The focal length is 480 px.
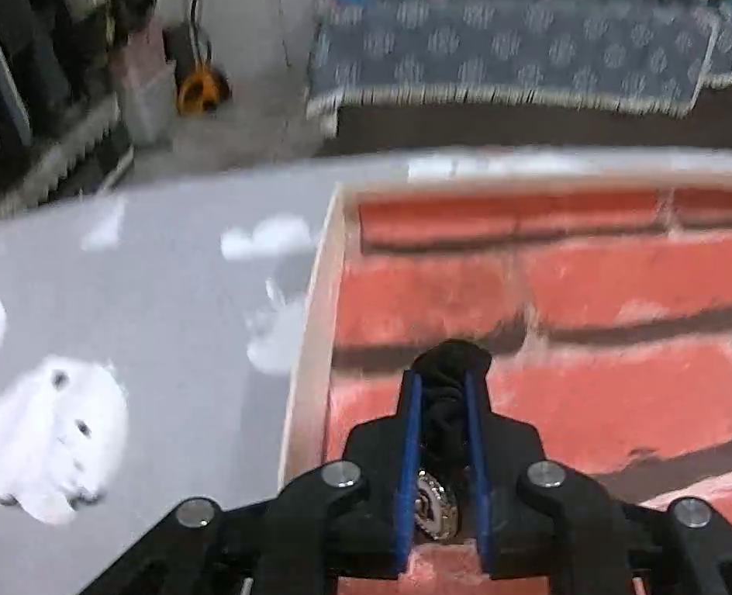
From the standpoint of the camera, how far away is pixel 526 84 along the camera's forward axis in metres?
1.24

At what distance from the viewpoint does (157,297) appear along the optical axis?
0.27 metres

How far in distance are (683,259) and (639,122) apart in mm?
1388

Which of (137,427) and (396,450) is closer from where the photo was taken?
(396,450)

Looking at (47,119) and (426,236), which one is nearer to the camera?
(426,236)

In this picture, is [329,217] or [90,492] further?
[329,217]

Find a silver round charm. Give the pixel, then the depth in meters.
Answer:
(436, 506), 0.109 meters

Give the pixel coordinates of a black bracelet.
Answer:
(451,378)

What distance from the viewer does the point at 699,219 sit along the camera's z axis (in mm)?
256

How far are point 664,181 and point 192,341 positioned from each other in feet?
0.98

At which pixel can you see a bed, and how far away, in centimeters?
(517,52), 117.4 centimeters

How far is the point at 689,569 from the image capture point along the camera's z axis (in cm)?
4.5

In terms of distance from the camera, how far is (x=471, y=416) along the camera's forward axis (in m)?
0.10

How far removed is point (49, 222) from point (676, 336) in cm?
47.7

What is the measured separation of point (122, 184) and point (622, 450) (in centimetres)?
244.8

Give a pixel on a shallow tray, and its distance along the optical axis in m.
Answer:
[315, 292], 0.215 m

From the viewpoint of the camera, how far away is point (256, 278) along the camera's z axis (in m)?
0.28

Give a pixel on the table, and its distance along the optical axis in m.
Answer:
(129,308), 0.267 m

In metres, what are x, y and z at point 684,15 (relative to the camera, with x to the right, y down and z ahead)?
(0.969, -0.880, 1.049)

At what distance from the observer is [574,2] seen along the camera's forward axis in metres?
1.09

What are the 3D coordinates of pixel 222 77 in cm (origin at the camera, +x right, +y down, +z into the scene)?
(-97.4, -139.0, 277.3)

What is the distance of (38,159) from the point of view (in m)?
1.49
